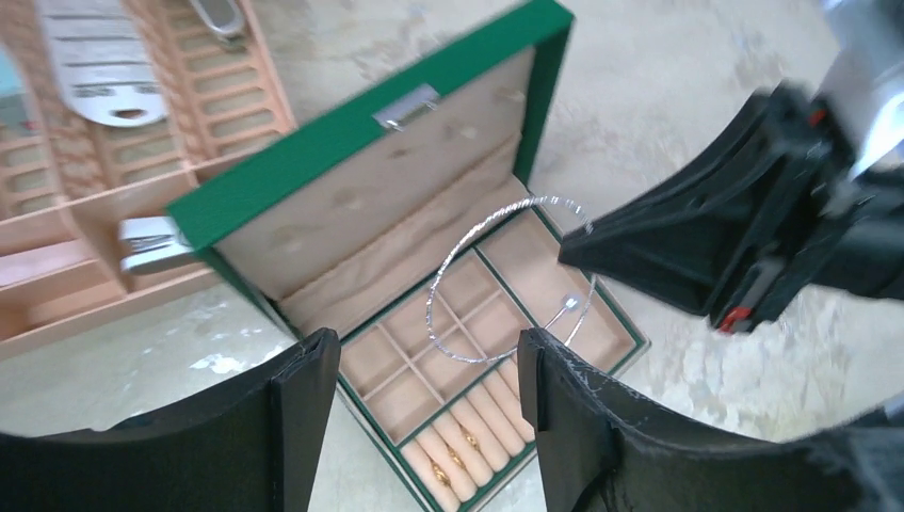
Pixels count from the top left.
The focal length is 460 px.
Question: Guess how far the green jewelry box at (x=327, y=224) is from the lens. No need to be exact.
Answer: It's 27 cm away.

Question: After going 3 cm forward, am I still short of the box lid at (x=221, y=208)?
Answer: Yes.

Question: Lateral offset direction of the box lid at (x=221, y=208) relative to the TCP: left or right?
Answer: For the box lid at (x=221, y=208), it's left.

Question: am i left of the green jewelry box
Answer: No.

